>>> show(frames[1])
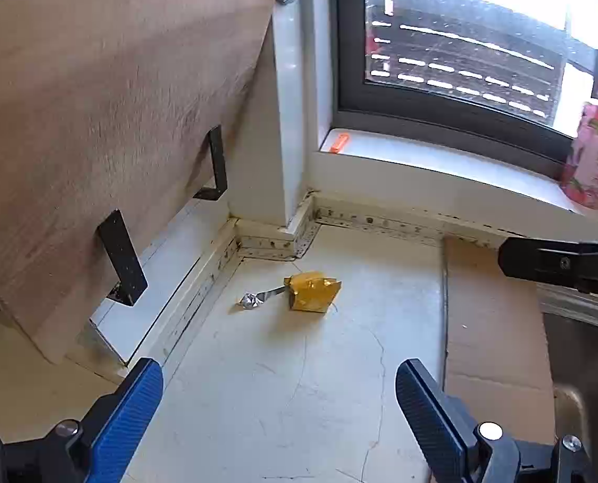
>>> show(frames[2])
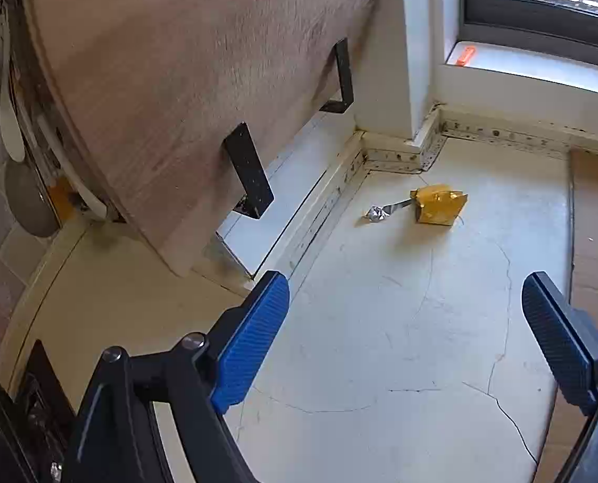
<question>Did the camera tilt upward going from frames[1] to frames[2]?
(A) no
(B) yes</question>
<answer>A</answer>
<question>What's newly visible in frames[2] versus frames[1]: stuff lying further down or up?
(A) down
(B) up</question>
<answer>A</answer>
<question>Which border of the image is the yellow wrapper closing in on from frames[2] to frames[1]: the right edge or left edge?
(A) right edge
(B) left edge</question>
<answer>B</answer>
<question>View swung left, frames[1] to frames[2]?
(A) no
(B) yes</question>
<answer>B</answer>
